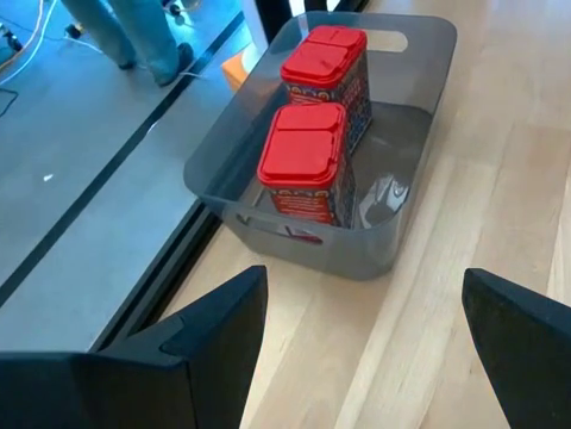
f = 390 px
(1) Estimate the camera's range to the surface at column 521, row 242.
Solution: That's 0.253 m.
(2) quick q: the surface at column 112, row 105 farther from cam than the surface at column 151, row 265? Answer yes or no.
Solution: yes
(3) How far does the camera sit from the surface at column 246, row 346?
Solution: Maybe 0.088 m.
